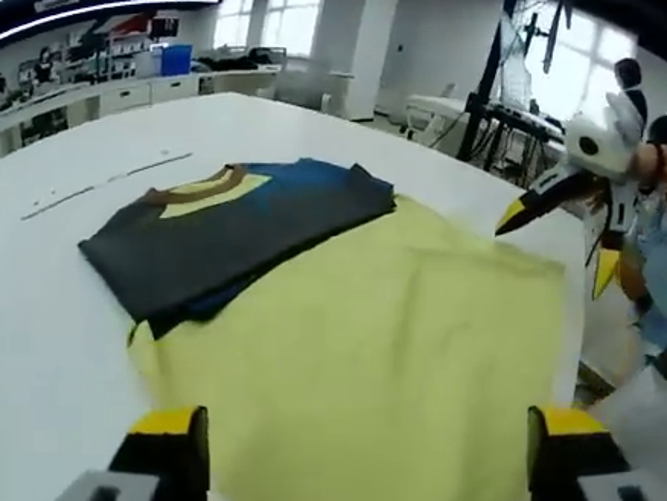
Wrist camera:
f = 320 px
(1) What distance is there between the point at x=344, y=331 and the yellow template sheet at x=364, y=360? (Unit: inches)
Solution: 1.0in
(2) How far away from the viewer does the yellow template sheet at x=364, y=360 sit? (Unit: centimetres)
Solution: 19.0cm
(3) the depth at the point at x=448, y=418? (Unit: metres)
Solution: 0.159m
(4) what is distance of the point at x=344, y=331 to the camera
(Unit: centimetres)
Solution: 20.8cm
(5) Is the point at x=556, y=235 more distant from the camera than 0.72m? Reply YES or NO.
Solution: NO
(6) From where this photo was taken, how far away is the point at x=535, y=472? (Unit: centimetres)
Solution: 7.3cm
